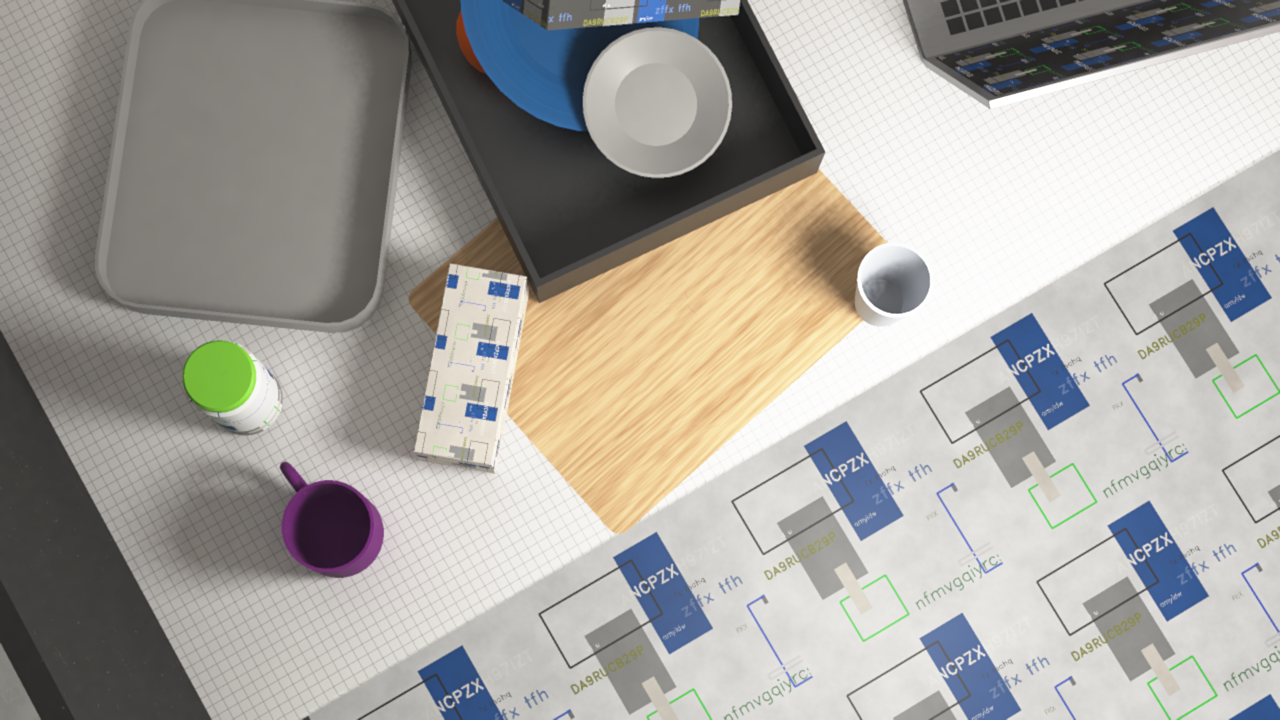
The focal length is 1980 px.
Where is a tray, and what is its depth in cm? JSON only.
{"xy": [255, 162], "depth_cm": 192.3}
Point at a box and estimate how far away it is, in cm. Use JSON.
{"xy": [472, 368], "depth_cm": 182.3}
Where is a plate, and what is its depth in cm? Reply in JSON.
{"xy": [657, 102], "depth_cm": 188.1}
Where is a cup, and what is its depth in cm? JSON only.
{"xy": [892, 284], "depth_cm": 191.4}
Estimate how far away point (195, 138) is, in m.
1.925
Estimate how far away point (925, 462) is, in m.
2.517
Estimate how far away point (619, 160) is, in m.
1.863
